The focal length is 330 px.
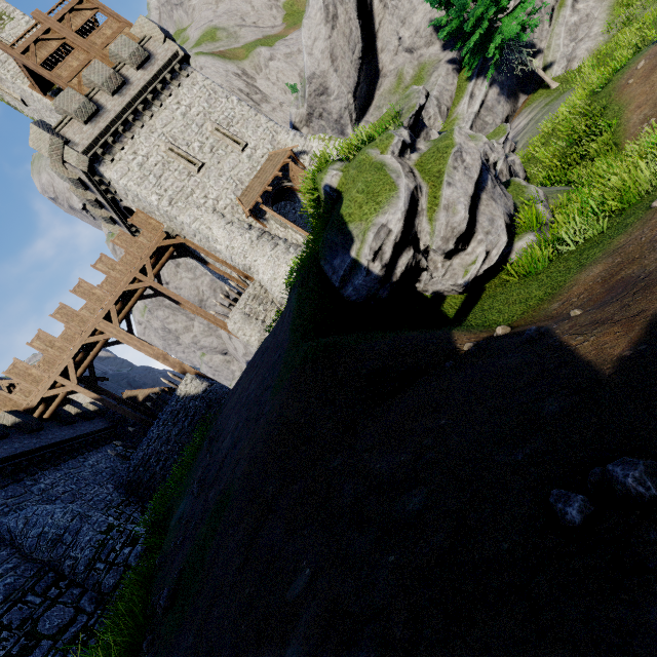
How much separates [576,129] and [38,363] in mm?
31385

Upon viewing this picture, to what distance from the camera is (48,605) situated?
1017cm

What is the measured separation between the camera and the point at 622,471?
78.8 inches

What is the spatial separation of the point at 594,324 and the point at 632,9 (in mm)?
32552

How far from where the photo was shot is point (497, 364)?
4.88m

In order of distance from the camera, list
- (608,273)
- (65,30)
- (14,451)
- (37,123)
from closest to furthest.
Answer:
1. (608,273)
2. (14,451)
3. (37,123)
4. (65,30)

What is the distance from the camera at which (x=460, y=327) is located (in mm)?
7520

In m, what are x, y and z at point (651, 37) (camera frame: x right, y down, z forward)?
(17.34, -15.63, 17.64)

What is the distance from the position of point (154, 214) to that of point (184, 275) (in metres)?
29.1

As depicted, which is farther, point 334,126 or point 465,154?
point 334,126

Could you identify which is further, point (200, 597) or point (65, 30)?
point (65, 30)

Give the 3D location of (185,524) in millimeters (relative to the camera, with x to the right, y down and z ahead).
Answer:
(-3801, 5190, 8719)

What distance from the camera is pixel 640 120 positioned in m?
11.7

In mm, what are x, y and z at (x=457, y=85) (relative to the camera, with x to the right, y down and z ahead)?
(9890, -18638, 25219)

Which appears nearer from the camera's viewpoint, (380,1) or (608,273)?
(608,273)

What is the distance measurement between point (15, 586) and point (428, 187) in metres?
16.9

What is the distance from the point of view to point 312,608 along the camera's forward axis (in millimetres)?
2920

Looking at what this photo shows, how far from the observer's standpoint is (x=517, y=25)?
830 inches

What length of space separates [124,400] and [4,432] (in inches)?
274

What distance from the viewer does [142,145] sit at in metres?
20.8

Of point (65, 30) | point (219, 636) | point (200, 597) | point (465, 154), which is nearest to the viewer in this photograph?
point (219, 636)

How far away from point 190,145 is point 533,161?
20.6 meters

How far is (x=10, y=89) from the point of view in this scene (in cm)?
2400
